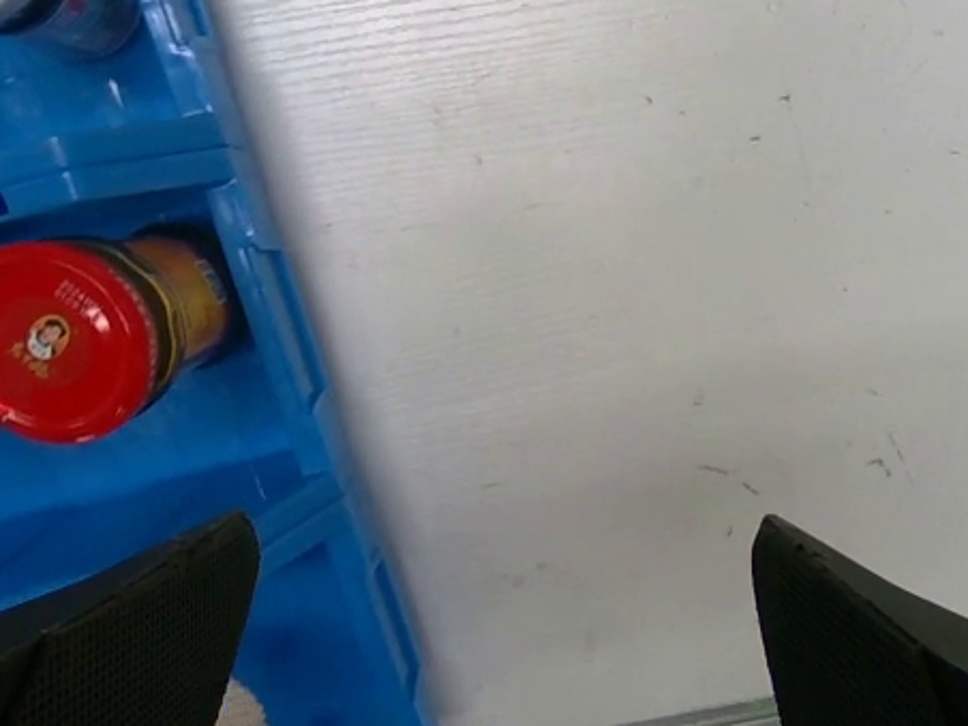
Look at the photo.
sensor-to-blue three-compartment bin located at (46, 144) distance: 27.5 centimetres
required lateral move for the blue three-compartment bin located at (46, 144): left
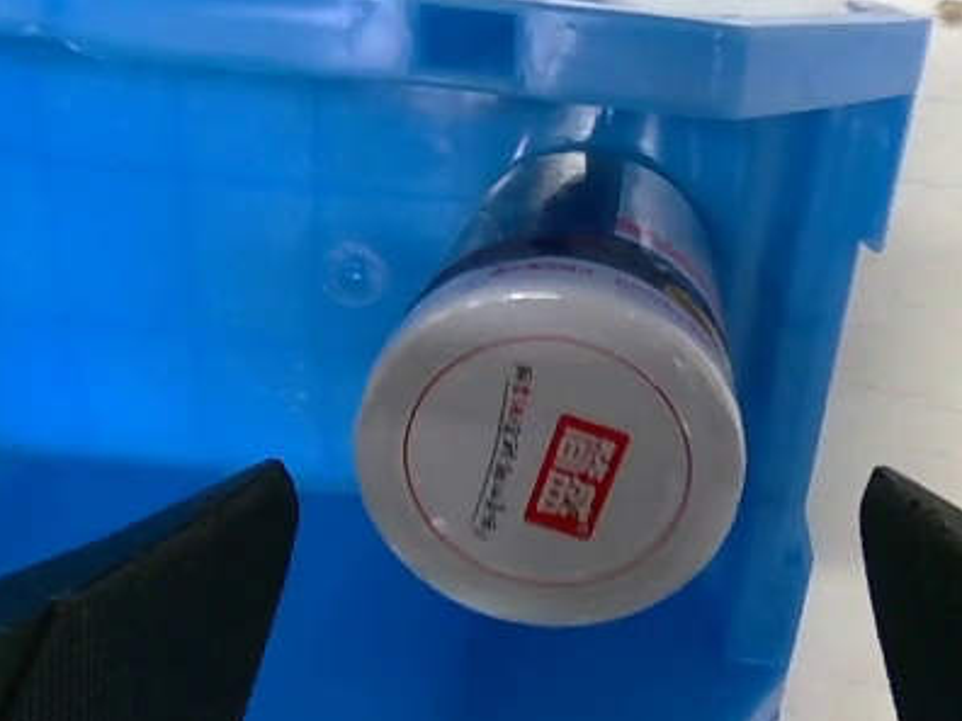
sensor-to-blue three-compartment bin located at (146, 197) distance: 23.0 centimetres
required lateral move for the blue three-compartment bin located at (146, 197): left
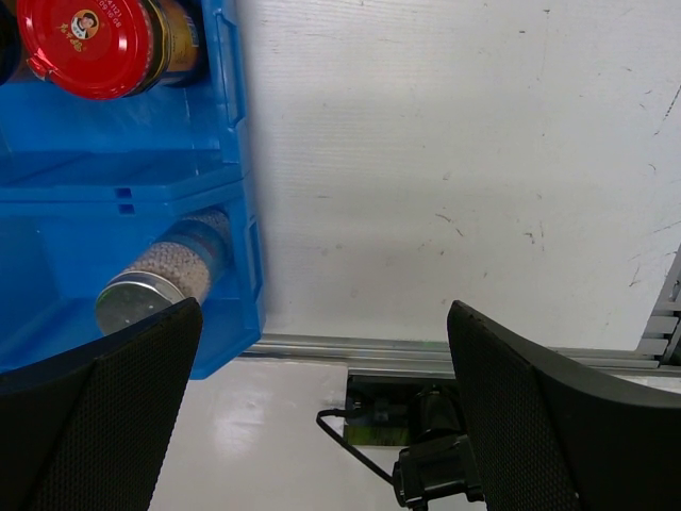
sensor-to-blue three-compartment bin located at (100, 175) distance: 30.2 centimetres
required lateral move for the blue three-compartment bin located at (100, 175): left
